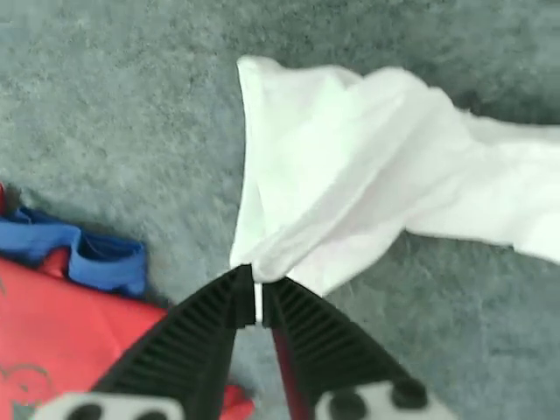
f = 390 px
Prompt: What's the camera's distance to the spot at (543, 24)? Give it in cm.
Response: 21 cm.

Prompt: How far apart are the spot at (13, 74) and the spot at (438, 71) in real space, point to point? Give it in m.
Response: 0.25 m.

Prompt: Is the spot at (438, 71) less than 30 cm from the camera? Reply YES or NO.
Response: YES.

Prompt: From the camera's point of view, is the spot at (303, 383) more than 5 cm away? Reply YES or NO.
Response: YES.

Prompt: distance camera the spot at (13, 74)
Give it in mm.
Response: 237 mm.

